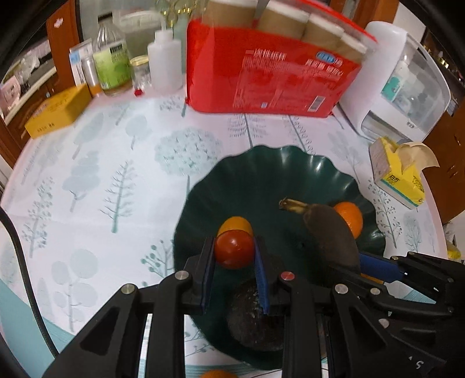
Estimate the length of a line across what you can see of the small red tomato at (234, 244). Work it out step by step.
Actual size ≈ 2.6 cm
Edges: (234, 229), (234, 269)
Size in pixels = 269 - 229 = 40 px
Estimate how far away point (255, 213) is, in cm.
18.1
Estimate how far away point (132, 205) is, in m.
0.17
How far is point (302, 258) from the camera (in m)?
0.16
